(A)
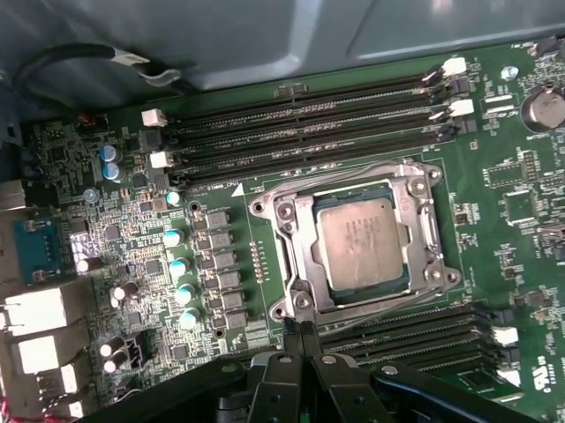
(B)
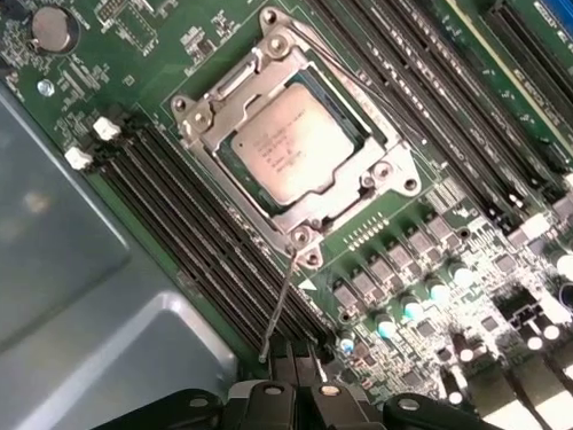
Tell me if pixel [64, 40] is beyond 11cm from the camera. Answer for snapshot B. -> Yes
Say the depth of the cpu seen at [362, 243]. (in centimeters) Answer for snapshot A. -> 17.8cm
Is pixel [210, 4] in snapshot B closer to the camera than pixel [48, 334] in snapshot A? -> No
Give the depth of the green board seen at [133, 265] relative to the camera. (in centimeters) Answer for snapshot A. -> 18.0cm
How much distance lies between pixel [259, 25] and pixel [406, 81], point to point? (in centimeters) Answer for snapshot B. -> 6.8cm
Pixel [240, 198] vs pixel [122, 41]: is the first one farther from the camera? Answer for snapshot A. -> Yes
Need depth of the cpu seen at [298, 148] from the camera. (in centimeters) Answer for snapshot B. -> 19.8cm
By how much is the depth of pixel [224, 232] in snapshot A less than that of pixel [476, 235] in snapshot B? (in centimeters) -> 2.8cm
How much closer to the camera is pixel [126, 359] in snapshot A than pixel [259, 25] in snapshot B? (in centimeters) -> 2.6cm
